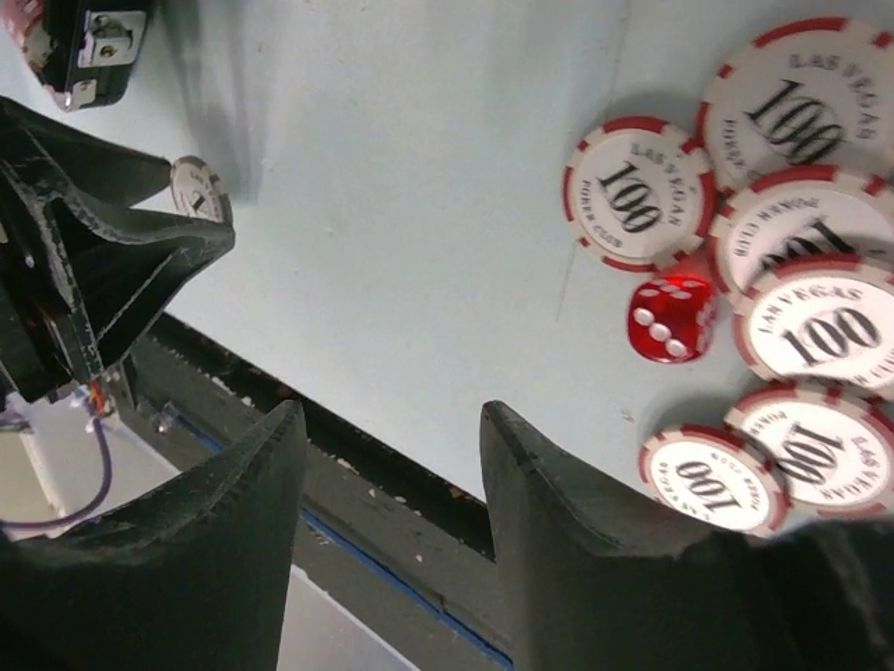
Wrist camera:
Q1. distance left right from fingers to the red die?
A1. Right by 7.0 cm.

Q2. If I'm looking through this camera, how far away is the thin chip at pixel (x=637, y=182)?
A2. About 15.0 cm.

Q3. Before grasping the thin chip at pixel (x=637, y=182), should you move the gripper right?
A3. Yep.

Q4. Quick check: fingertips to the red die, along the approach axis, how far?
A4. About 1.9 cm.

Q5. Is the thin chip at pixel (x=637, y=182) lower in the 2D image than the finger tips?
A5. Nope.

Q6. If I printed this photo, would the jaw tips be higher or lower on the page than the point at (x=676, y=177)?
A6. Lower.

